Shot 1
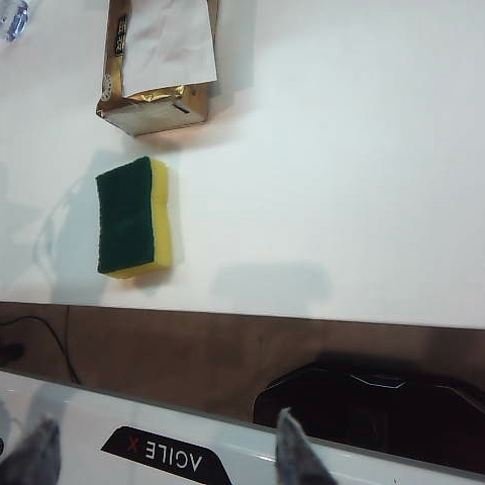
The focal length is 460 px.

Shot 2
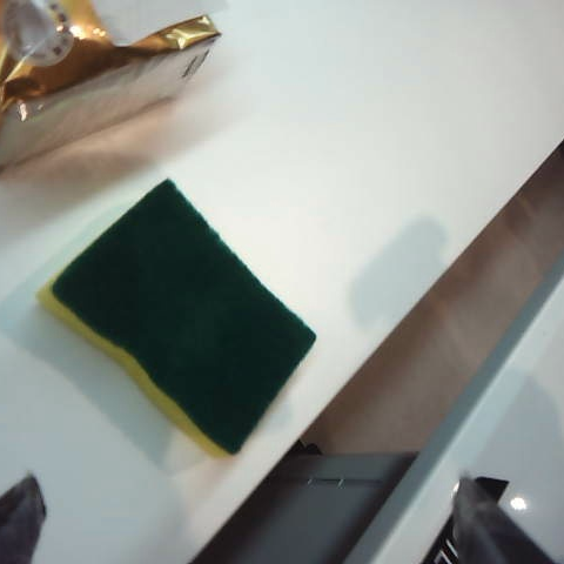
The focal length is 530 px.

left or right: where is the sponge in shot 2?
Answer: Left
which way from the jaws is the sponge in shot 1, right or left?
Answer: Left
